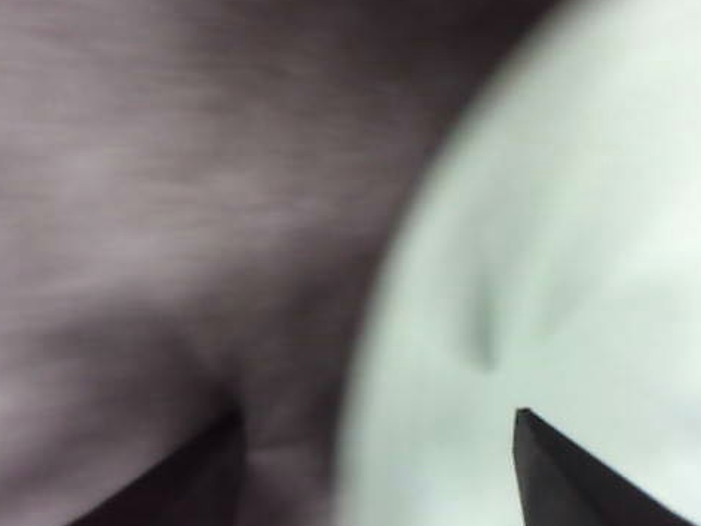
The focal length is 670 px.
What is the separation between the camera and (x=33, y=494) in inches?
4.54

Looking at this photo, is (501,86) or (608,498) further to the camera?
(501,86)

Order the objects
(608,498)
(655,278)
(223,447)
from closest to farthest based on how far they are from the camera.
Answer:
(608,498) → (223,447) → (655,278)

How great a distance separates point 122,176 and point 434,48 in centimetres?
5.4

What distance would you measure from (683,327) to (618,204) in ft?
0.123

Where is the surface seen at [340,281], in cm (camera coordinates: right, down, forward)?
(-0.2, 0.3, 12.0)

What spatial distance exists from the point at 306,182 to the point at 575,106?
0.050 m

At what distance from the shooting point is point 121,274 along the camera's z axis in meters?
0.109

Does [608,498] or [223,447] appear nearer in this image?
[608,498]

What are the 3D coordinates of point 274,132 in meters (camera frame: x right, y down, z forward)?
(-0.012, -0.021, 0.110)

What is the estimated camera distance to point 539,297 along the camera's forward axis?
0.431 ft

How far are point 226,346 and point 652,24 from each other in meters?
0.096

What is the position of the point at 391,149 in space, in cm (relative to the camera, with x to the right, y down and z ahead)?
(0.7, -2.0, 11.5)

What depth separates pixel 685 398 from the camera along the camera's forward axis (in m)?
0.153

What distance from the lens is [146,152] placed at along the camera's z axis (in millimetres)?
105

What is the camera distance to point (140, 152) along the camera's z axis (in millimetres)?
105

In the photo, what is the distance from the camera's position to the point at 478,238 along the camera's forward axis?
0.403ft

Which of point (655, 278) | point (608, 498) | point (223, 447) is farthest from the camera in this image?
point (655, 278)

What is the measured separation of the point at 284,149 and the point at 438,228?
0.102 feet

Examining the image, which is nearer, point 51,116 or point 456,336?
point 51,116

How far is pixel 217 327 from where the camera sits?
116 millimetres

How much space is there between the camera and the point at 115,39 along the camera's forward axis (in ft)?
0.327
